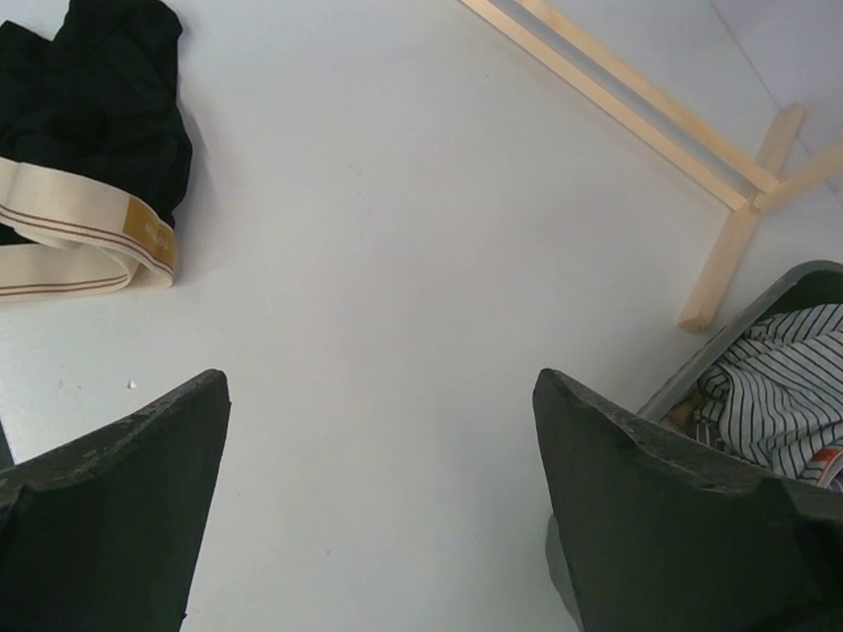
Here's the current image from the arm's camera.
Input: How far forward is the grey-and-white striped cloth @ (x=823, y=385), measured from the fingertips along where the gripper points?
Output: 10.8 cm
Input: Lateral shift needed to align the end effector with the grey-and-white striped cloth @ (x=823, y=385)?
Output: right: 27.9 cm
